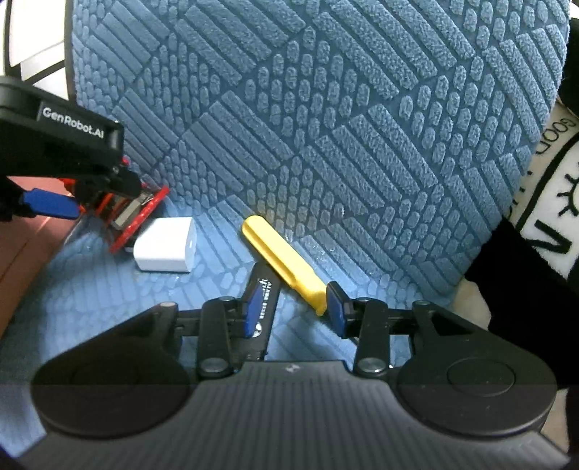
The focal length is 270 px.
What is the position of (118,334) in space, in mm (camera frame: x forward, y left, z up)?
(60, 50, -31)

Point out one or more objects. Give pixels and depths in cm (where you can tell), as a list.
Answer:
- black flat stick (266, 293)
- white charger block (167, 244): 17.4 cm
- yellow flat stick (282, 264): 17.5 cm
- blue textured backrest cushion (326, 119): 14.0 cm

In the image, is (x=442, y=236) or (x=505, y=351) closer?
(x=505, y=351)

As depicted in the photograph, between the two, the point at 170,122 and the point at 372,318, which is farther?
the point at 170,122

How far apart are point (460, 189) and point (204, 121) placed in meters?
0.165

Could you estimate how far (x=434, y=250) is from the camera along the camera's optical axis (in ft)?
0.547

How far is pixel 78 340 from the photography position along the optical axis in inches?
5.49

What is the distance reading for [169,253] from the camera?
172mm

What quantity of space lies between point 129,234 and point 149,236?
0.016m

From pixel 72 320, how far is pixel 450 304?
0.305m

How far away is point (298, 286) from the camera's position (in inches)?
6.56

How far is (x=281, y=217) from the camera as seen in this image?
19.2 cm

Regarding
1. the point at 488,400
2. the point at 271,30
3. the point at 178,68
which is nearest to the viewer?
the point at 488,400

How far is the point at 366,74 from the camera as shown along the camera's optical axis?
11.8cm

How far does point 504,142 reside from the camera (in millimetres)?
109

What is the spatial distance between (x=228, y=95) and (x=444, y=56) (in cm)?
12.3

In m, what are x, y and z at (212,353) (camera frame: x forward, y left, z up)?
(0.061, 0.021, -0.033)

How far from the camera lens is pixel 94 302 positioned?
0.529 feet
